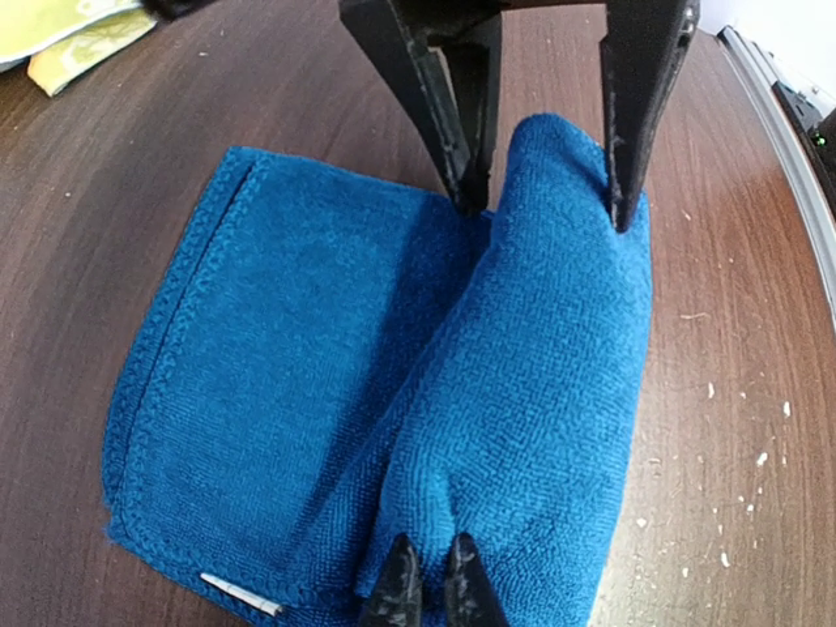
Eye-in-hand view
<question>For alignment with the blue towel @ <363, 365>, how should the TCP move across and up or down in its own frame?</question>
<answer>2.1 cm to the left, 2.4 cm up</answer>
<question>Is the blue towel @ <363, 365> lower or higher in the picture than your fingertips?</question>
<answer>higher</answer>
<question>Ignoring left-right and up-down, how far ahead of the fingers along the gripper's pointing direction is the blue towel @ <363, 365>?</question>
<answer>4.8 cm</answer>
